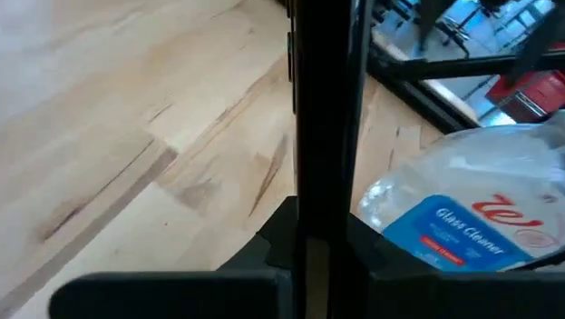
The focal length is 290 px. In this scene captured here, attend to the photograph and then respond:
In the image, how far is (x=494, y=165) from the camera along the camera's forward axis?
0.194 m

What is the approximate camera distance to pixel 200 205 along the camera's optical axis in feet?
0.732

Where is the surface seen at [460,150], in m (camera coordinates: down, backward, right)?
(-0.007, -0.213, 0.130)

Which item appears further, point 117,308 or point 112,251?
point 112,251

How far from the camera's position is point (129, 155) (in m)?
0.218

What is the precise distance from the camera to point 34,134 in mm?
195

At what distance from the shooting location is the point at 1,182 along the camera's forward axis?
0.172m

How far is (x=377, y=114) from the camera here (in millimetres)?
398

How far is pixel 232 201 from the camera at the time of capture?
0.783 ft

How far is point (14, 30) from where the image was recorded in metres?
0.224

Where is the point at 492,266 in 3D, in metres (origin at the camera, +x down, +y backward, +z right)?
(0.076, -0.204, 0.149)

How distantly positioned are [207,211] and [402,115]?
327 mm

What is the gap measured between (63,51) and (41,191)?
0.121m

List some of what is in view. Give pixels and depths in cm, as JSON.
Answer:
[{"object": "phone", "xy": [324, 131], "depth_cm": 5.9}, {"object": "bottle", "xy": [464, 213], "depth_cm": 20.3}]

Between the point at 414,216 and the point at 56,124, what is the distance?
27.0 cm

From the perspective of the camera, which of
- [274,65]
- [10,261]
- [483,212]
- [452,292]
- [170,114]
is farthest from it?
[274,65]

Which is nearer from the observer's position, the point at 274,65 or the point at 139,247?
the point at 139,247

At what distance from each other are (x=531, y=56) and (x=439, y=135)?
9.93 inches
